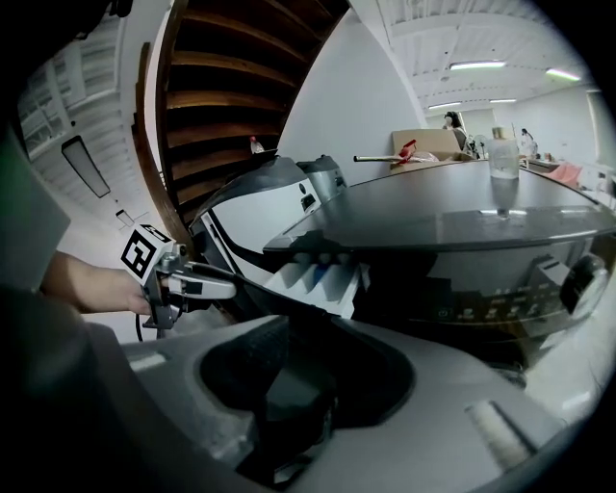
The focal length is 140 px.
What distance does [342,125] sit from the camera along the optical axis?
46.74 inches

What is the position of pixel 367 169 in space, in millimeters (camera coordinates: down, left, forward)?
(-801, -615, 1350)

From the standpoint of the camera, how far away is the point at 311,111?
1.202 meters

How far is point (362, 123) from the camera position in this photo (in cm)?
110.1

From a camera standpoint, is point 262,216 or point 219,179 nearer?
point 262,216

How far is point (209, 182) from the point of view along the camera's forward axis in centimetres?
131.6

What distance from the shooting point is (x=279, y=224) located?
0.526m

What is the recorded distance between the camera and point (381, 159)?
72.9 centimetres

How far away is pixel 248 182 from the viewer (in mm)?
477

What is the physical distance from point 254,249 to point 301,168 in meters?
0.842

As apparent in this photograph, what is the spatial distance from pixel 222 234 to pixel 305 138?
1.482m

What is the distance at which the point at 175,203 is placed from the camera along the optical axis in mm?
1099

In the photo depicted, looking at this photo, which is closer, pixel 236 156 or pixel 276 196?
pixel 276 196

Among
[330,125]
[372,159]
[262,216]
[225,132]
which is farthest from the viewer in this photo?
[330,125]

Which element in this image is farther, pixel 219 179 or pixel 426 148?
pixel 219 179

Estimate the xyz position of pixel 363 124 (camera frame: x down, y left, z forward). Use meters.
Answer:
(-1.175, -0.530, 1.103)

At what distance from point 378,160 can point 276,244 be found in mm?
834

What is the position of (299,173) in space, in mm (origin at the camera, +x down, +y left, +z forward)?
(-359, 41, 670)

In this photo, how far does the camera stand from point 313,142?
1407mm

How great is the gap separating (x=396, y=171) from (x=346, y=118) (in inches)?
38.93

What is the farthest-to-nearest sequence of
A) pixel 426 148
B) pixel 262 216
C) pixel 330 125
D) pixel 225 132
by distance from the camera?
pixel 330 125 → pixel 225 132 → pixel 426 148 → pixel 262 216

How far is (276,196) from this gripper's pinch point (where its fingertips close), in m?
0.480

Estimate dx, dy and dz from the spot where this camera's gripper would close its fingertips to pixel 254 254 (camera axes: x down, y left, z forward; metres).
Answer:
(-0.021, 0.206, 0.450)

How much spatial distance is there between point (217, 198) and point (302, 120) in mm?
1458

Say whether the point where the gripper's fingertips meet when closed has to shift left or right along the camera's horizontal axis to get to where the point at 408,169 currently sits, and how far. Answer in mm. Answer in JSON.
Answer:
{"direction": "right", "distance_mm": 507}

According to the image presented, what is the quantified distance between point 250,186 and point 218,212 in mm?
180
